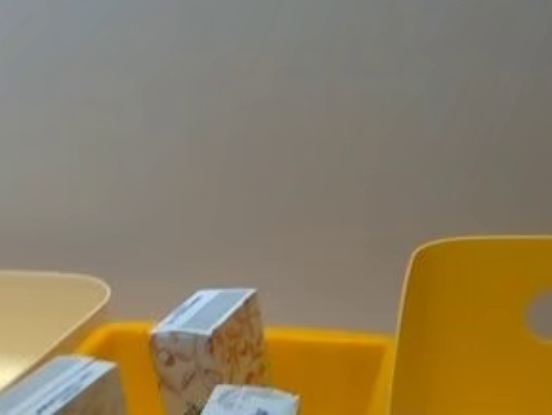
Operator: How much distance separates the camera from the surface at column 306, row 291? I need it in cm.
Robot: 52.2
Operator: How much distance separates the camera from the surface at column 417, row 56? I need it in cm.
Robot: 46.6
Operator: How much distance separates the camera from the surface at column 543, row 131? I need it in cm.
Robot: 46.1
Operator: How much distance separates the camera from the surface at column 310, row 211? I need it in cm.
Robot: 50.6
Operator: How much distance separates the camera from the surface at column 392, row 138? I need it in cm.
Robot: 48.2
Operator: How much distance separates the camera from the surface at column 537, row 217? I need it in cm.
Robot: 47.4
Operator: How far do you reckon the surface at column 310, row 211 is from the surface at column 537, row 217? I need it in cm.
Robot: 13.8
